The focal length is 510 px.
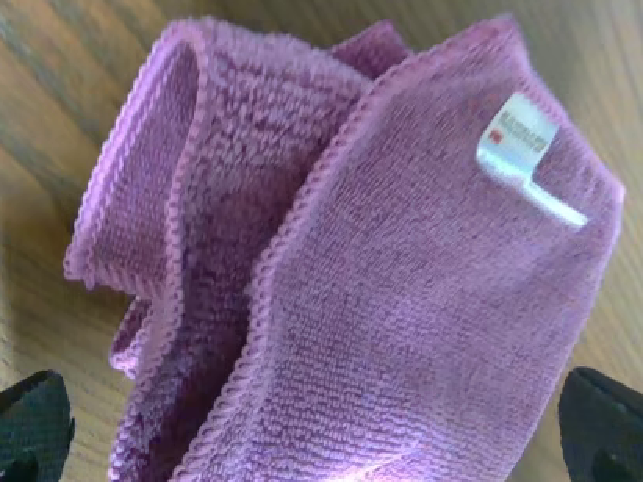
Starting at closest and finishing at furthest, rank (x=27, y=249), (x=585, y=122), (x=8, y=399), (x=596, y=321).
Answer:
(x=8, y=399) → (x=27, y=249) → (x=585, y=122) → (x=596, y=321)

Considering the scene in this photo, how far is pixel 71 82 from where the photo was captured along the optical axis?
11.0cm

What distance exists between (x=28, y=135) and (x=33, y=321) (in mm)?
43

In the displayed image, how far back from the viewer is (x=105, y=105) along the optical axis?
0.115 m

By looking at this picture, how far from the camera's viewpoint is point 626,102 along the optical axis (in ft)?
0.740

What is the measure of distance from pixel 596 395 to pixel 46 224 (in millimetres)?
116

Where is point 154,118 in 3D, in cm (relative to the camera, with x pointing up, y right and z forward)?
(2.3, -3.2, 9.4)

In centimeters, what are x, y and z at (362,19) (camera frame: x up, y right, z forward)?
(6.4, 1.2, 14.5)

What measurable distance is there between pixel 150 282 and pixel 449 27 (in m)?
0.124

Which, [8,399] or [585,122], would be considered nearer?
[8,399]

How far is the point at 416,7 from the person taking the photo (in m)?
0.154

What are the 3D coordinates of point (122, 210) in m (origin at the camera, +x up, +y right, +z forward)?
(0.006, -0.039, 0.098)

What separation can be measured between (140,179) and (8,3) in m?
0.047

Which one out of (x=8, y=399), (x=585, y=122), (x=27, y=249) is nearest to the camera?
(x=8, y=399)

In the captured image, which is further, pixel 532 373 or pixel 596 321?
pixel 596 321

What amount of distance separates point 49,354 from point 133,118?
6.5 centimetres

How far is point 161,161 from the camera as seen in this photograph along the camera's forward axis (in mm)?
98

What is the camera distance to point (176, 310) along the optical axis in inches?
3.78

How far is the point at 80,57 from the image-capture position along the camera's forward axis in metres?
0.110

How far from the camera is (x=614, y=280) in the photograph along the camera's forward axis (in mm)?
254

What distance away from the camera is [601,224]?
173 millimetres

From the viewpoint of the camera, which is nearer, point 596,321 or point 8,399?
point 8,399

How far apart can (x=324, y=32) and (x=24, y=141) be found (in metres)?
0.082
